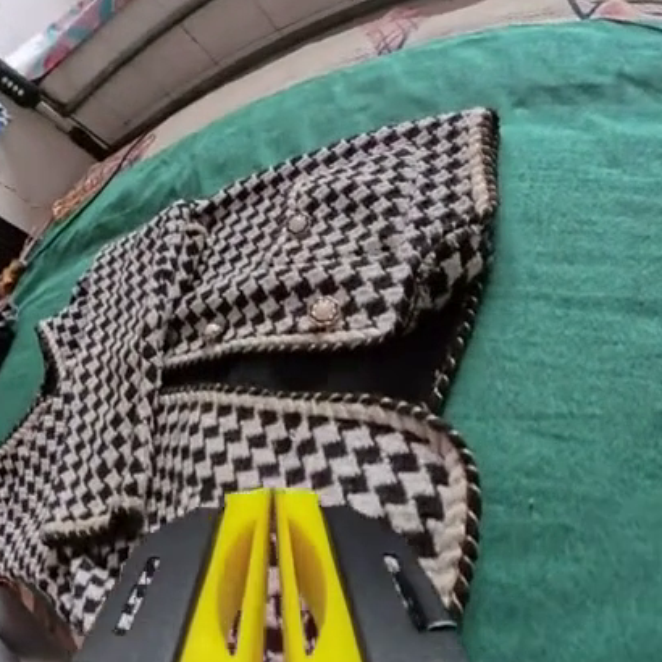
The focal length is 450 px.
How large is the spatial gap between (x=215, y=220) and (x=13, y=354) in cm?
70.3

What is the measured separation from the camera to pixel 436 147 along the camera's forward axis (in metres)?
0.434

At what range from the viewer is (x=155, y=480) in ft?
1.386

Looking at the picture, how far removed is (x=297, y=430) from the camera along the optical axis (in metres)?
0.348

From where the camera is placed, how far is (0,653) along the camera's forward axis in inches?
19.27

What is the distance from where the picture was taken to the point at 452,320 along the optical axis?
1.113ft

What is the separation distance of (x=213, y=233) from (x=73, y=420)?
302mm

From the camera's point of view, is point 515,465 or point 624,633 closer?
point 624,633

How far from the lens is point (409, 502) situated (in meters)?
0.269

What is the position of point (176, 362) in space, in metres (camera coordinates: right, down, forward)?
(-0.171, 0.029, 0.495)

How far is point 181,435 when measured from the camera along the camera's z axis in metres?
0.413

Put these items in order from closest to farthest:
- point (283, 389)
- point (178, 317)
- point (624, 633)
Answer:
point (624, 633)
point (283, 389)
point (178, 317)

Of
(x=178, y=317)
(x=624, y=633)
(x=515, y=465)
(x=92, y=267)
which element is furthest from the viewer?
(x=92, y=267)

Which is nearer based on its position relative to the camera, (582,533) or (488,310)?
(582,533)

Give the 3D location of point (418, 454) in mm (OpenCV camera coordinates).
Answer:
(58, 77, 288)

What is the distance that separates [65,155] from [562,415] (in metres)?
2.092

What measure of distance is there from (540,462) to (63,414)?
0.572m

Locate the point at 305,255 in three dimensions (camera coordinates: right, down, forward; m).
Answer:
(-0.023, -0.072, 0.444)

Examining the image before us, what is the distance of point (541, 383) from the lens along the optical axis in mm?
284

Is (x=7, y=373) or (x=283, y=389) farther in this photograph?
(x=7, y=373)

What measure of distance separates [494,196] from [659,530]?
11.01 inches

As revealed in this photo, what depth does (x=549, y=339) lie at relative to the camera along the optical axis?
299mm

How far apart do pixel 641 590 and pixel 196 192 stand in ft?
2.573
